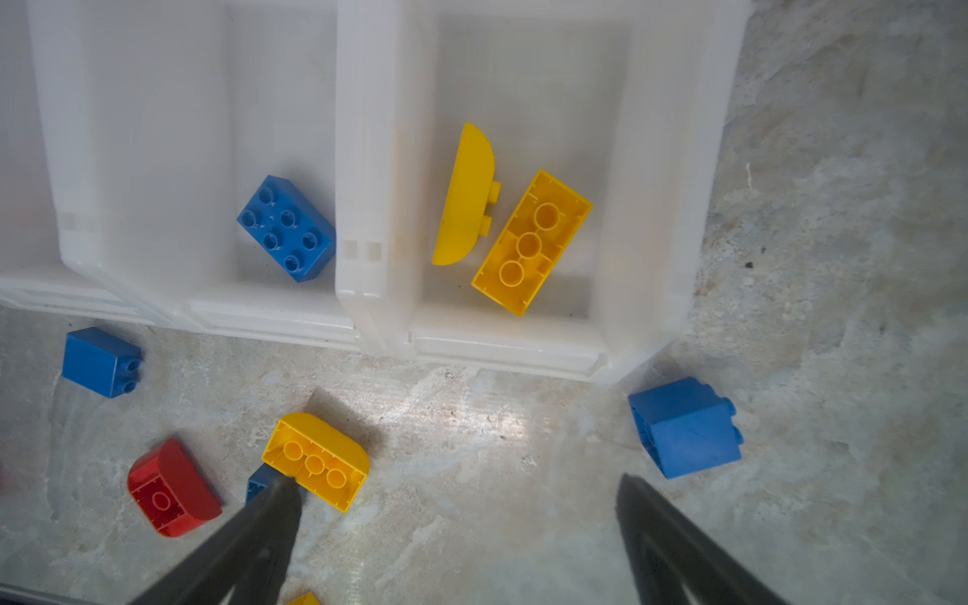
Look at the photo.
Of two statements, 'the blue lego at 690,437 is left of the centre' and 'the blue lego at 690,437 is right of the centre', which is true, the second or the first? the second
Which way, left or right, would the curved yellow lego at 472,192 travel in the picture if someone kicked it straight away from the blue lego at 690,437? left
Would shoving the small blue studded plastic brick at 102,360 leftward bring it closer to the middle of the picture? no
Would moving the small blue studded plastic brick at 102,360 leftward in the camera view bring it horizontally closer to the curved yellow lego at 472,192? no
